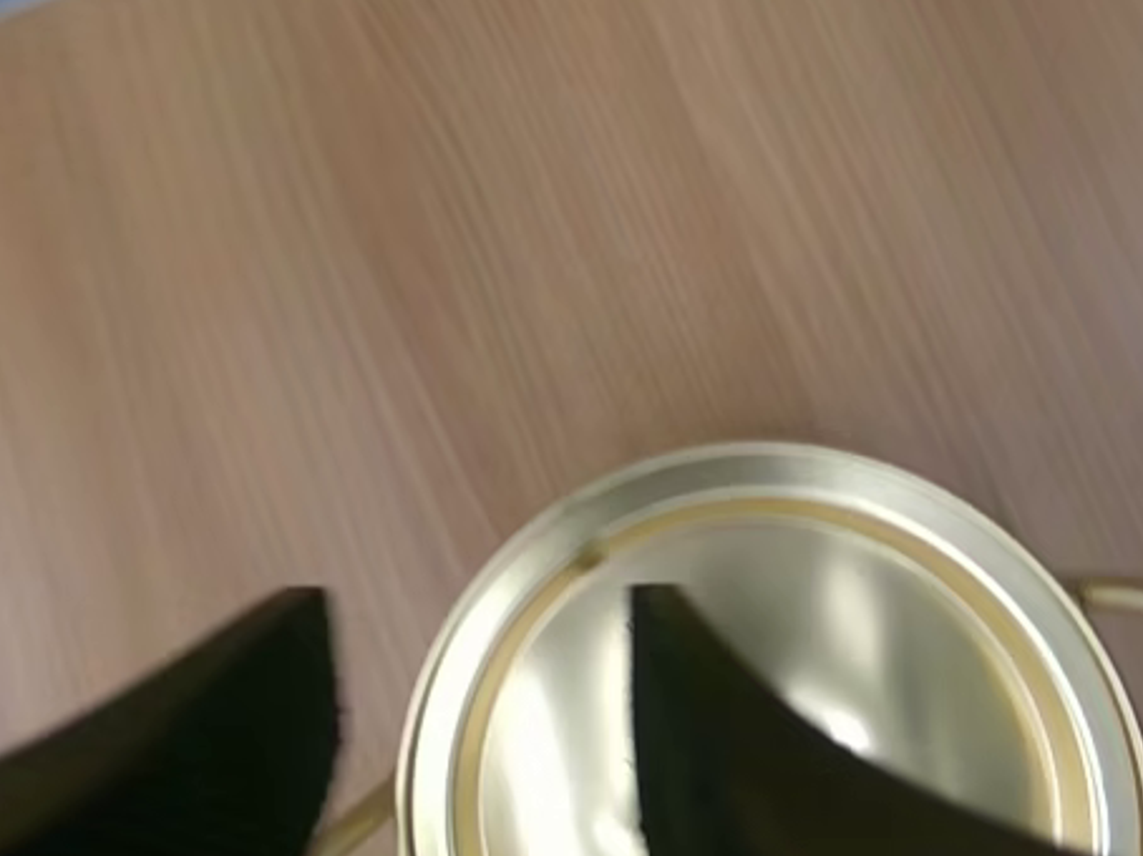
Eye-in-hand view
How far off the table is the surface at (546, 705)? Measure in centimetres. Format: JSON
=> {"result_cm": 6.1}
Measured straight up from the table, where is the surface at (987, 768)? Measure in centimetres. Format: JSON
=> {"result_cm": 6.0}
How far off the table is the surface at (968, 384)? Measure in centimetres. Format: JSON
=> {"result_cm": 0.0}
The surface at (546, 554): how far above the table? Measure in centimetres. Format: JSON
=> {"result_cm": 6.8}
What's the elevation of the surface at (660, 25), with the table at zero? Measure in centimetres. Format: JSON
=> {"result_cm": 0.0}
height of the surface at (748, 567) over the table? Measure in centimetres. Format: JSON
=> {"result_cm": 5.8}
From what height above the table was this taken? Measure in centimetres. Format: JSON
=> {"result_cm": 30.9}
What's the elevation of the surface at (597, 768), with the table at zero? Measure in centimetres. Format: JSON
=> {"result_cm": 5.4}
